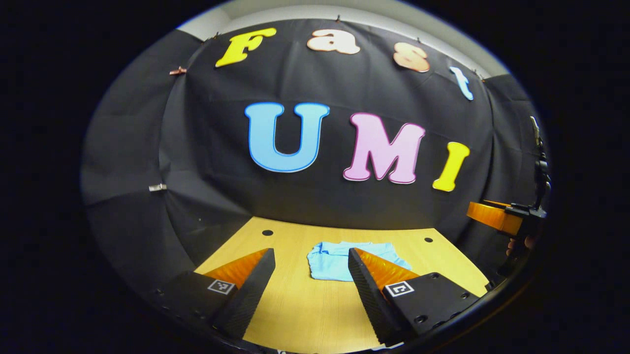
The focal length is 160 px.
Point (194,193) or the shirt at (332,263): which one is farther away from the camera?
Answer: Point (194,193) is deeper.
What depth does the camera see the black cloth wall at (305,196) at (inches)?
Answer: 26.2 in, roughly.
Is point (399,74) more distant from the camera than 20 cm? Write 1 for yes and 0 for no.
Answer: 1
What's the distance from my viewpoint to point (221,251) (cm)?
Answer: Close to 48.3 cm.
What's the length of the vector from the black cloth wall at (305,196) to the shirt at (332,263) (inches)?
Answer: My estimate is 13.0 in.
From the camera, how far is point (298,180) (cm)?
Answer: 63.4 cm or so.
